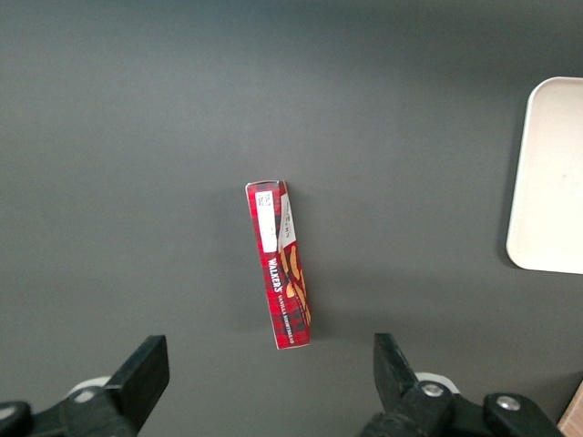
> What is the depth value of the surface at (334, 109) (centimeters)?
49.6 centimeters
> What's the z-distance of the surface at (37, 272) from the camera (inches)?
21.2 inches
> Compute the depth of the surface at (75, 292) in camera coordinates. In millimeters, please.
540 millimeters
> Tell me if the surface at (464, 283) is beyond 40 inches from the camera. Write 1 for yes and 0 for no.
0
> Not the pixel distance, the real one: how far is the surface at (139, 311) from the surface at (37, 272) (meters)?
0.168 meters
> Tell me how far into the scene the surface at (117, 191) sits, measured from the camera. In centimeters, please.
52.0 centimeters
